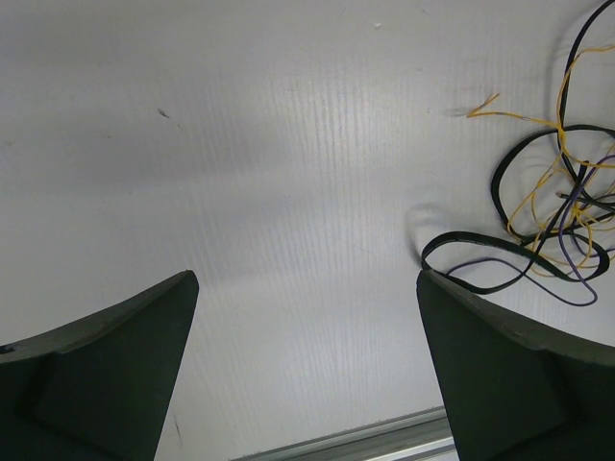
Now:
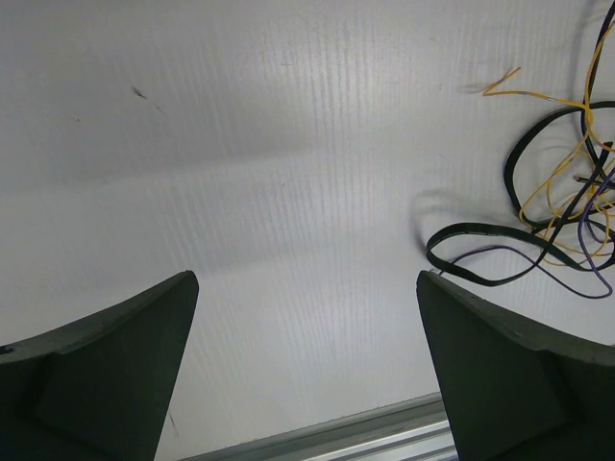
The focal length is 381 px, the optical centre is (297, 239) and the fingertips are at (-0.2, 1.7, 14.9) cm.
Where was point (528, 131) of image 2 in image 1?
[510, 150]
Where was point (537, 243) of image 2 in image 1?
[526, 254]
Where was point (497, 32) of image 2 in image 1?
[476, 63]
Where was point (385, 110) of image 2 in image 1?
[380, 131]
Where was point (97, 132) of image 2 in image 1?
[125, 146]
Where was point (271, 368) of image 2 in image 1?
[274, 375]
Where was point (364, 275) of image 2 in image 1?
[364, 283]
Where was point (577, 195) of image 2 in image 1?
[559, 210]
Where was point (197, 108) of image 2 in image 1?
[213, 126]
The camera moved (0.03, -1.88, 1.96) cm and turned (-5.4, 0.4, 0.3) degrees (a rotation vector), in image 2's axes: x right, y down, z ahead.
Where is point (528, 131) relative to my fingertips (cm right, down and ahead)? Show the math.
In image 1: (510, 150)
Lens distortion: too large to triangulate
Depth ≈ 23.9 cm
Right of the camera ≈ 15.0 cm
Down from the camera ≈ -7.0 cm
Offset = (right, down, depth) - fingertips = (15.0, -7.0, 23.9) - (-0.2, 1.7, 14.9) = (15.2, -8.7, 9.0) cm
Would closing now pinch that exact spot? no
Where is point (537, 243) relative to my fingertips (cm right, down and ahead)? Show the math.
In image 1: (526, 254)
Lens distortion: small
With the camera's turn undone = (526, 254) rotated by (5.4, -0.4, -0.3) degrees = (523, 217)
Shift in y = 217 - 243 = -26 px
Pixels from centre = 217 - 239 = -22 px
Depth = (focal length · move down - pixels from centre · move ahead) / shift = (381 · (-1.88) - (-22) · 1.96) / (-26) = (-716.28 - (-43.12)) / (-26) = -673.16 / (-26) = 25.9 cm
Right of the camera ≈ 16.9 cm
Down from the camera ≈ 0.2 cm
Offset = (right, down, depth) - fingertips = (16.9, 0.2, 25.9) - (-0.2, 1.7, 14.9) = (17.1, -1.5, 11.0) cm
Would closing now pinch that exact spot? no
